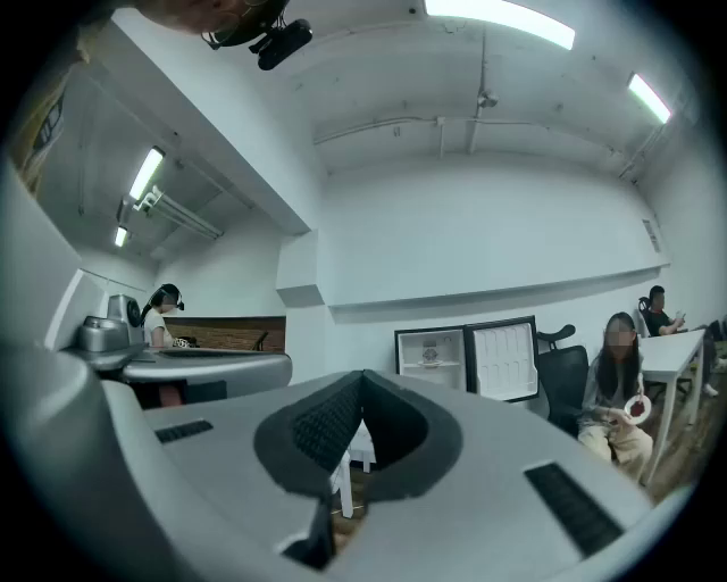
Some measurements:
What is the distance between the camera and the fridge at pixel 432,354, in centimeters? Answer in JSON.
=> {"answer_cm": 105.4}
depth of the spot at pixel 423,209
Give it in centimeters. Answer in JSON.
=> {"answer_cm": 136.0}
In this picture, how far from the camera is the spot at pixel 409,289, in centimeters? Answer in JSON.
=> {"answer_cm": 122.5}
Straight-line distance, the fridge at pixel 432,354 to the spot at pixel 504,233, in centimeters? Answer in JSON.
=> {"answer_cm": 112.2}
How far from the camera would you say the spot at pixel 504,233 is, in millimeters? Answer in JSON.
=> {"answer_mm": 1129}
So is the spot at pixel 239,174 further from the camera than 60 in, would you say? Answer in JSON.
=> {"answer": false}
